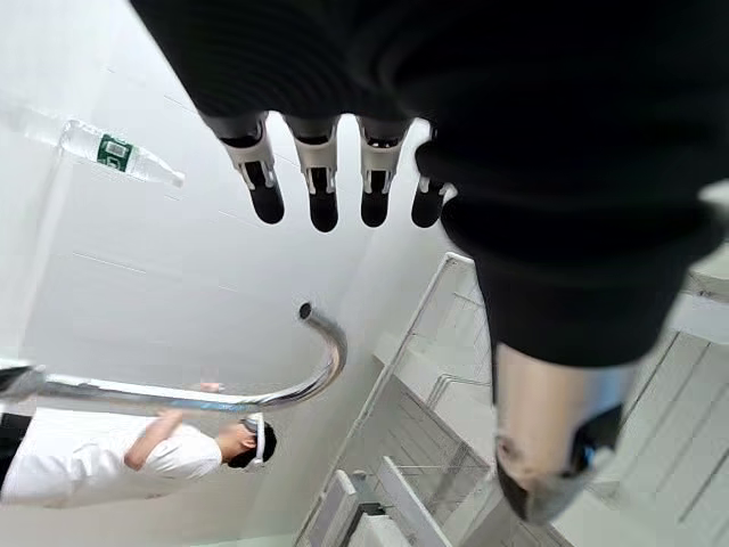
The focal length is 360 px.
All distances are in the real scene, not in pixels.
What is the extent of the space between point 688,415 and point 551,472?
131.3cm

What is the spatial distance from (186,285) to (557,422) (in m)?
1.62

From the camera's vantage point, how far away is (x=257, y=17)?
6.8 cm

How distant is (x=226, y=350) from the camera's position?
5.451 feet

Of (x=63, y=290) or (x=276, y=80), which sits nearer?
(x=276, y=80)

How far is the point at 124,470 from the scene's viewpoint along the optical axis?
99.4cm

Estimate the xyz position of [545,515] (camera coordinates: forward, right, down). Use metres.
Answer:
(0.123, 0.059, 0.076)

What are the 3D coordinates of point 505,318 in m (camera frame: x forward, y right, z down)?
(0.097, 0.036, 0.007)

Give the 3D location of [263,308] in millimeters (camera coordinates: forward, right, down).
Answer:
(1675, -515, 65)

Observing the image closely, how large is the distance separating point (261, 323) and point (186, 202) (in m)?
0.62

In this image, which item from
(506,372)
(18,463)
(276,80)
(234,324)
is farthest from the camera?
(234,324)

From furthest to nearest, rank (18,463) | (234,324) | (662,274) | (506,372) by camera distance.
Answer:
(234,324) → (18,463) → (506,372) → (662,274)

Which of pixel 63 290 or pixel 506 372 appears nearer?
pixel 506 372

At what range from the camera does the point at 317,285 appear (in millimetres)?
1751

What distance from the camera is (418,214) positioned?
0.664 feet

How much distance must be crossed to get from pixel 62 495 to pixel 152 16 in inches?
51.68

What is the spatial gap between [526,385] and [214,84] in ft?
0.38

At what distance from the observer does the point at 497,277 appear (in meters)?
0.09

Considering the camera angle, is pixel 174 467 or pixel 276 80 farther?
pixel 174 467

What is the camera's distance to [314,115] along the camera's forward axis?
9.3cm

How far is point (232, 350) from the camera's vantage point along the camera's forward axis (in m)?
1.68

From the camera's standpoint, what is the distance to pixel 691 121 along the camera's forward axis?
3.9 cm
